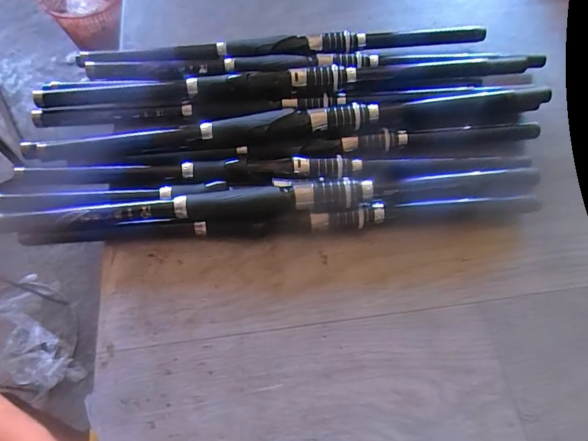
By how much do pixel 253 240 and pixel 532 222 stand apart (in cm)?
29.4

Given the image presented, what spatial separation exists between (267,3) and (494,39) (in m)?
0.31

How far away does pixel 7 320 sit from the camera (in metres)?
1.11

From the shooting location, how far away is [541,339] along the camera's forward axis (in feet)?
1.25

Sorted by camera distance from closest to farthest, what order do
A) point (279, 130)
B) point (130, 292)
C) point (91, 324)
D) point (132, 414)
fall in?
1. point (132, 414)
2. point (130, 292)
3. point (279, 130)
4. point (91, 324)

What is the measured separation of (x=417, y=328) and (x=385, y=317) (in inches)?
1.24

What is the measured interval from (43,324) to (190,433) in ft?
3.28

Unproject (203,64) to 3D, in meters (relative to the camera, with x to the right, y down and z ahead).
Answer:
(-0.111, -0.192, 0.495)

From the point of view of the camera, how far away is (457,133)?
454mm

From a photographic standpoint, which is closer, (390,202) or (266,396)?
(266,396)

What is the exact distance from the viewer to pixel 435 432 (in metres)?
0.34

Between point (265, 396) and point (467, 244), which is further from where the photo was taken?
point (467, 244)

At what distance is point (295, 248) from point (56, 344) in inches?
39.30

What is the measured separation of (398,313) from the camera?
390 mm

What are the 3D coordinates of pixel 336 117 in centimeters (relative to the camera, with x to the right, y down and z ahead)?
(4.6, -11.0, 43.2)

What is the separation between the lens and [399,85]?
474mm

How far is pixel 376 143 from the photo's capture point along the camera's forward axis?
453 mm

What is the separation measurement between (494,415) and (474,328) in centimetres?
7.5

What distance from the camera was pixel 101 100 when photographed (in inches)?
18.24

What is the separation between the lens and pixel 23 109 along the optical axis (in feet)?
4.68

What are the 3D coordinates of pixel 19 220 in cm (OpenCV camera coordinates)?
(-82.9, 0.1, 121.8)

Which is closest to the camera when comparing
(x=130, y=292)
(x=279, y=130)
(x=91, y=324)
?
(x=130, y=292)

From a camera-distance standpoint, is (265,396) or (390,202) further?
(390,202)
